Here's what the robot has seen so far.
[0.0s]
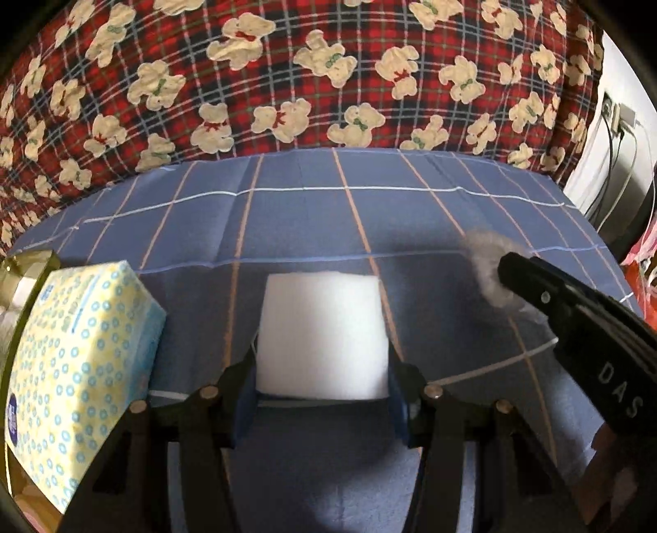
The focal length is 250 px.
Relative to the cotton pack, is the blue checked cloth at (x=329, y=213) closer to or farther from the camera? Farther
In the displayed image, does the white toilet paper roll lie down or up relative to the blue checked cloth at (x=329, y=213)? Down
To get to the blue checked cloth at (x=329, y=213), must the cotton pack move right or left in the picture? Left
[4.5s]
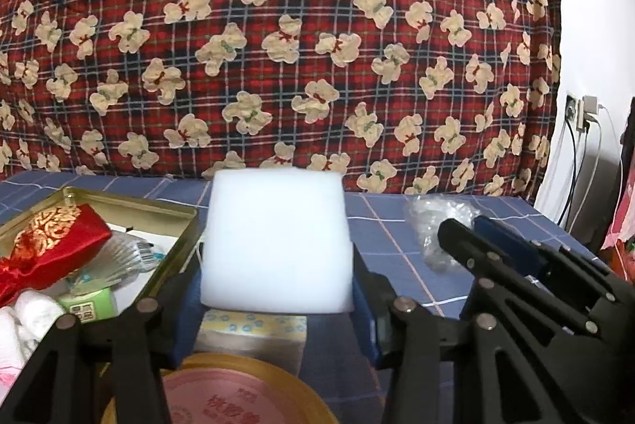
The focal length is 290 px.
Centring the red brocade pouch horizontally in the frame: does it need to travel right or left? Right
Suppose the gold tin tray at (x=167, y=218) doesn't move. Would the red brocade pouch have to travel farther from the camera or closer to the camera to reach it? Farther
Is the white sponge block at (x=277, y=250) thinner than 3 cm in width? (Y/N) N
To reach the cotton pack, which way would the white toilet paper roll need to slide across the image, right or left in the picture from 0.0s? Right
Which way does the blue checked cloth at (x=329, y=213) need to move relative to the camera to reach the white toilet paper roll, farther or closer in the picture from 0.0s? Closer
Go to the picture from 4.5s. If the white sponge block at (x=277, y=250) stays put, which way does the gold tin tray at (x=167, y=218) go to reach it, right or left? Right
